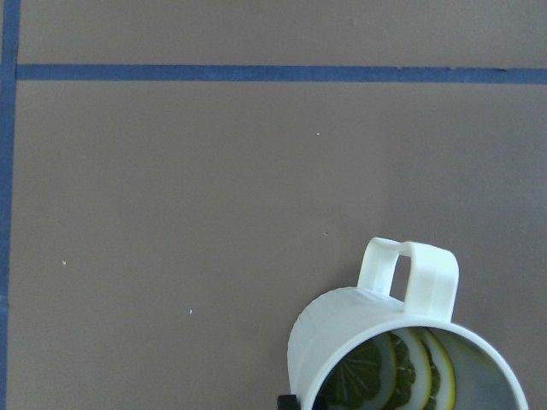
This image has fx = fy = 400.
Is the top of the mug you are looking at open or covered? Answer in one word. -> Open
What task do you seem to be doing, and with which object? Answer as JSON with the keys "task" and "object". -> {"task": "grasping or moving a mug", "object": "white mug"}
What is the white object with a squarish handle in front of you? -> It is a white mug.
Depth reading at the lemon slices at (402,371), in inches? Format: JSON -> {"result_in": 7.8}
